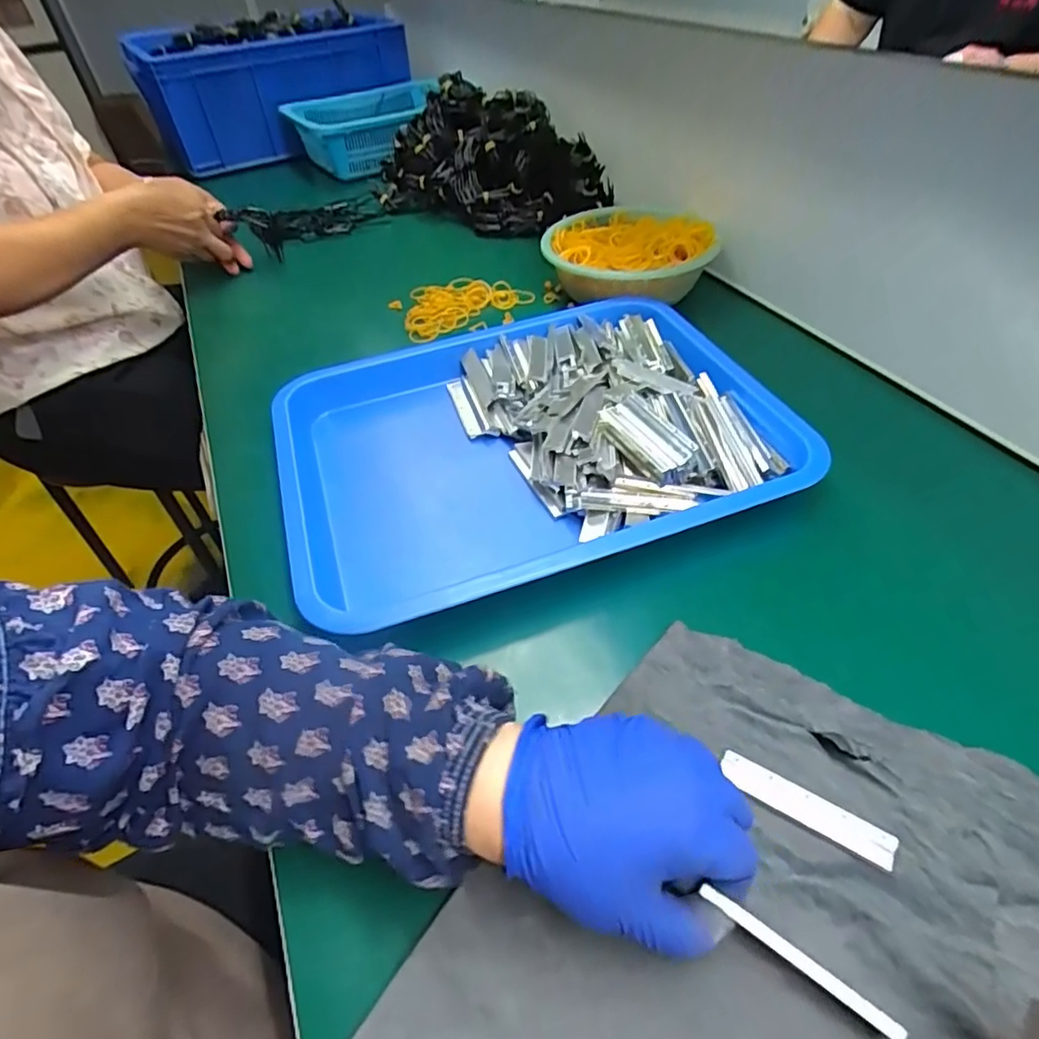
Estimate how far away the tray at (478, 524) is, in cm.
49.3
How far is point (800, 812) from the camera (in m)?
0.294
